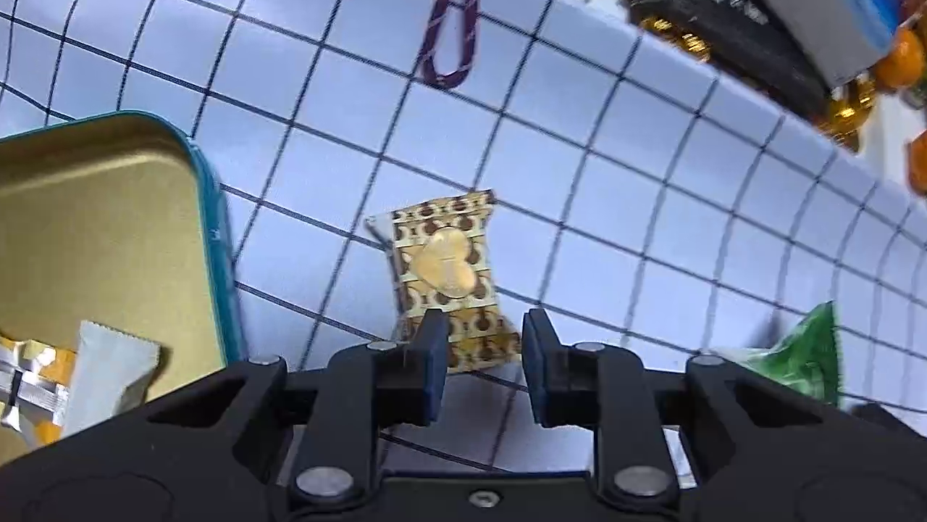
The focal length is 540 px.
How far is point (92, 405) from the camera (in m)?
0.151
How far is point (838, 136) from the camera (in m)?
0.273
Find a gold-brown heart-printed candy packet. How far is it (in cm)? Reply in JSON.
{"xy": [434, 238], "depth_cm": 20.1}
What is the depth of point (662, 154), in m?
0.239
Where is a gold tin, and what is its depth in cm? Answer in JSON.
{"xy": [101, 218], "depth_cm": 19.1}
